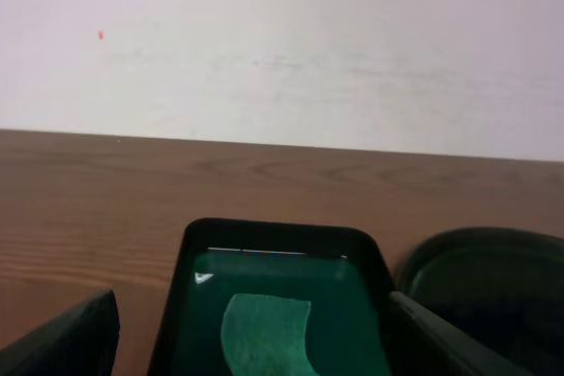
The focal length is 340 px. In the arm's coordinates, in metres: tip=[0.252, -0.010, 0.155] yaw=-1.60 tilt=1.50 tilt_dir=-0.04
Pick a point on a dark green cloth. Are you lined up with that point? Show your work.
Dark green cloth: pixel (264, 320)
Going straight down, the gripper lands: below the image
Error right in the image ≈ 0.025 m
Error up in the image ≈ 0.107 m
Image right, in the arm's axes = (cos(yaw), sin(yaw)) = (cos(-1.60), sin(-1.60)) = (-0.029, -1.000)
Image up, in the arm's axes = (-sin(yaw), cos(yaw)) = (1.000, -0.029)
Move = error right · image right + error up · image up = 0.025 · (-0.029, -1.000) + 0.107 · (1.000, -0.029) = (0.106, -0.028) m
New position = tip + move = (0.252, -0.010) + (0.106, -0.028) = (0.358, -0.038) m
Distance to move = √(0.106² + (-0.028)²) = 0.110 m
Lined up (within 0.02 m)? 0.110 ≥ 0.02, so no
